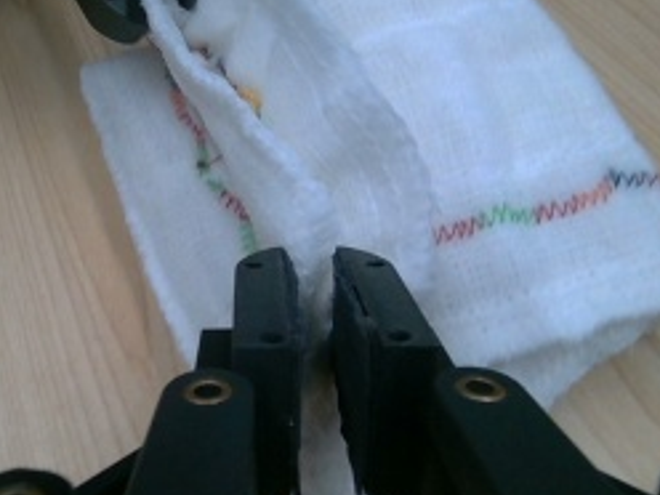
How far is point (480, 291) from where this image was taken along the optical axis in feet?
0.433

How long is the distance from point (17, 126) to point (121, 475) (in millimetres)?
140

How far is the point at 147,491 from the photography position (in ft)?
0.173

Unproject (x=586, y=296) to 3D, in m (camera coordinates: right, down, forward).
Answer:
(0.056, 0.011, 0.134)

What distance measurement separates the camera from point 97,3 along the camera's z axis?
13.0 centimetres

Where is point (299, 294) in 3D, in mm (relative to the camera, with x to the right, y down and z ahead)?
(-6, 8, 102)

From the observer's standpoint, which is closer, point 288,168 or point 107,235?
point 288,168

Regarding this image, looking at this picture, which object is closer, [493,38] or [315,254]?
[315,254]

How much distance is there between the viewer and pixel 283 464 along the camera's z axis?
0.249 feet

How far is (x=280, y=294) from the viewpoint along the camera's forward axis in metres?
0.087

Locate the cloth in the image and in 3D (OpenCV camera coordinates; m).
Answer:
(443,163), at (0.026, -0.020, 0.140)

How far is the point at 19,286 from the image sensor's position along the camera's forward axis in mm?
140

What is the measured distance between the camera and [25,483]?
55 mm

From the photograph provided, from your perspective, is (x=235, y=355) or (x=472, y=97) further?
(x=472, y=97)

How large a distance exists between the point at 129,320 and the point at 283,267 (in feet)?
0.206

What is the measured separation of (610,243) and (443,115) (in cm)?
4.8

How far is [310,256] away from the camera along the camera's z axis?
4.22 inches

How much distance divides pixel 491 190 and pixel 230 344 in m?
0.081
